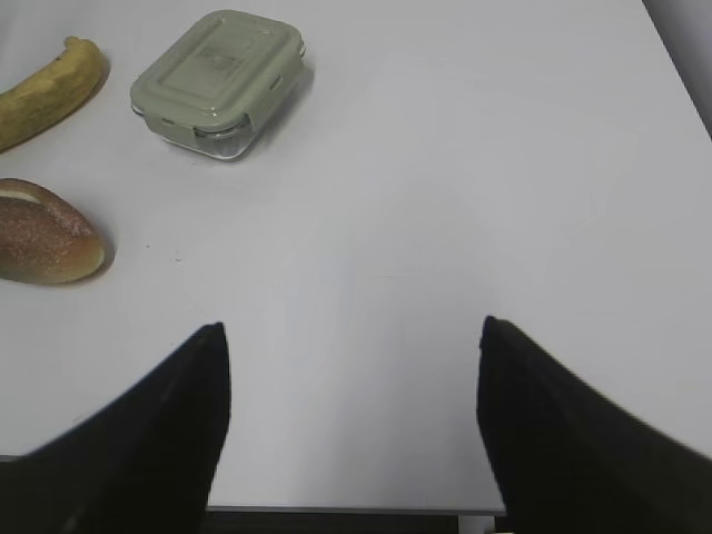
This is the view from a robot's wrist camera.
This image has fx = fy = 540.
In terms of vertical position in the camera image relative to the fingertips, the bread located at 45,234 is further up.
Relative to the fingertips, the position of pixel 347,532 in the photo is lower.
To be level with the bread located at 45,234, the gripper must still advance 9.3 in.
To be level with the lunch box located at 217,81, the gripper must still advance 13.9 in.
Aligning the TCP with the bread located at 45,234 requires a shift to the left.
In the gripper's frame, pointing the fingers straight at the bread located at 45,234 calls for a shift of 7.8 in left and 2.7 in down.
